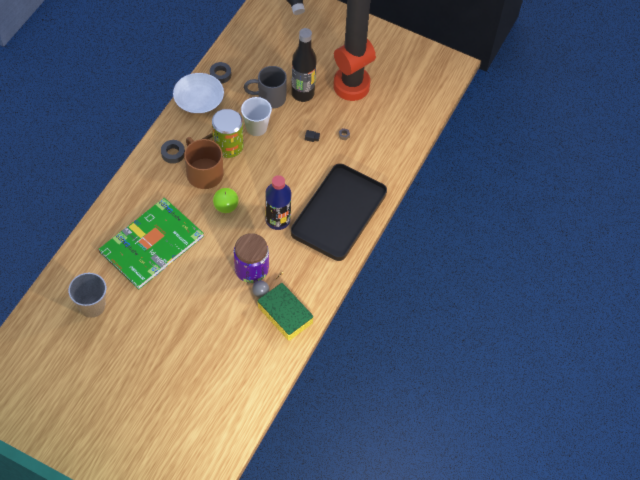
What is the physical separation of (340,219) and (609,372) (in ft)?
3.699

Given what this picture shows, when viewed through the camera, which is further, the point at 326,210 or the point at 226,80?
the point at 226,80

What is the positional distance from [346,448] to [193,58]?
58.56 inches

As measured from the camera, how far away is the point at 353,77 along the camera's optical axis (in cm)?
290.5

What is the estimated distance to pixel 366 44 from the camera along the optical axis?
282.5 centimetres

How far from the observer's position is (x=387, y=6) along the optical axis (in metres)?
3.961

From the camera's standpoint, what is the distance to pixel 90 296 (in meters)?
2.639

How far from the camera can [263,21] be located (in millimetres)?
3083

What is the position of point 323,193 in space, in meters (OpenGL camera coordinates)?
(0.009, 0.113, -2.809)

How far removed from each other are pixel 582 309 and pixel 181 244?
1.408 metres

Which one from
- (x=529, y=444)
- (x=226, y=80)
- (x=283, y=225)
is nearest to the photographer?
(x=283, y=225)

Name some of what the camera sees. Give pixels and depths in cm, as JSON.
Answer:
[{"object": "bottle", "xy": [303, 68], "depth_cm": 283.6}]

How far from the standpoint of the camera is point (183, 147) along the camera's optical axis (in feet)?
9.324

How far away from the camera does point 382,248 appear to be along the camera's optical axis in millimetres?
3608

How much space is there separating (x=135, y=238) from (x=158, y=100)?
125.1 centimetres

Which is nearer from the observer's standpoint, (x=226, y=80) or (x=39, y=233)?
(x=226, y=80)

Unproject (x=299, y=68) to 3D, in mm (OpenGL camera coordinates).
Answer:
(-50, 422, -2840)

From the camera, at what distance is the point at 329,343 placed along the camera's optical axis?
11.267 feet
